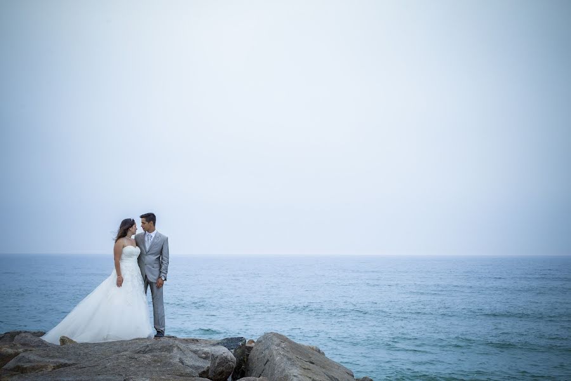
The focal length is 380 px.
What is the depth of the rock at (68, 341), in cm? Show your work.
Endpoints: (59, 344), (77, 343)
Physical size ≈ 35.1 cm
Size in pixels = √((77 - 59)² + (344 - 343)²) = 18 px
Depth = focal length × physical size / size in pixels = 380 × 35.1 / 18 = 741.0 cm
